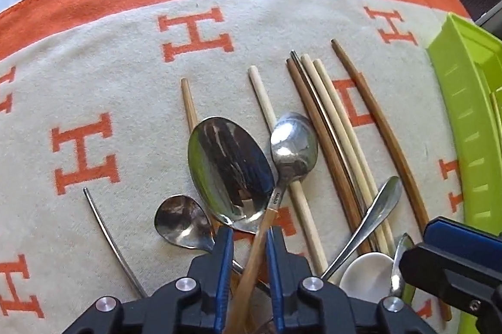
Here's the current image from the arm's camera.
**Question:** If you had to point to where the green tray @ (467, 91) is, would you point right or left of centre?
**Answer:** Right

**Question:** Would a gripper nudging the green tray @ (467, 91) straight to the image's vertical midline push it right or left?
**Answer:** Left

